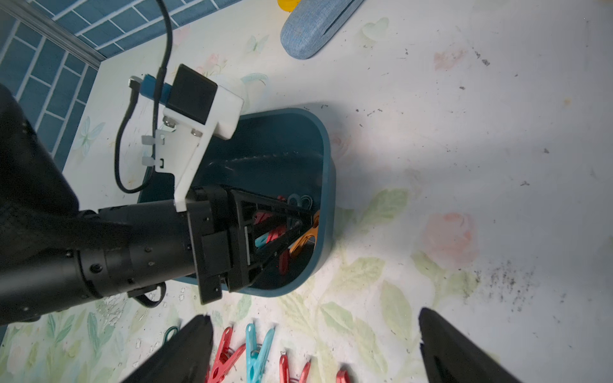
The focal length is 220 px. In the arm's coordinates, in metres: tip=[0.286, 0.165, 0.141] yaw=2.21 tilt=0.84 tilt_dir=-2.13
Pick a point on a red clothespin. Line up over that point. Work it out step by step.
Red clothespin: pixel (224, 362)
Spot straight below the gripper: (361, 294)
Gap right in the image ≈ -0.152 m
Gap up in the image ≈ -0.071 m
Image right, in the arm's axes = (cos(yaw), sin(yaw)) = (cos(2.21), sin(2.21)) = (-0.597, 0.803)
Image up, in the arm's axes = (-sin(yaw), cos(yaw)) = (-0.803, -0.597)
Move = gap right × image right + gap up × image up = -0.152 × (-0.597, 0.803) + (-0.071) × (-0.803, -0.597) = (0.148, -0.080) m
Goal = tip + move = (0.286, 0.165) + (0.148, -0.080) = (0.434, 0.085) m
Length of the move = √(0.148² + (-0.080)²) = 0.168 m
Lined up before moving (within 0.02 m)? 0.168 ≥ 0.02, so no
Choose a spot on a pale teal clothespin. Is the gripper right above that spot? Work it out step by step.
Pale teal clothespin: pixel (256, 354)
Spot straight below the gripper: (361, 294)
Gap right in the image ≈ -0.113 m
Gap up in the image ≈ -0.060 m
Image right, in the arm's axes = (cos(yaw), sin(yaw)) = (cos(2.21), sin(2.21)) = (-0.597, 0.803)
Image up, in the arm's axes = (-sin(yaw), cos(yaw)) = (-0.803, -0.597)
Move = gap right × image right + gap up × image up = -0.113 × (-0.597, 0.803) + (-0.060) × (-0.803, -0.597) = (0.116, -0.055) m
Goal = tip + move = (0.286, 0.165) + (0.116, -0.055) = (0.402, 0.110) m
Length of the move = √(0.116² + (-0.055)²) = 0.128 m
Lined up (within 0.02 m)? 0.128 ≥ 0.02, so no
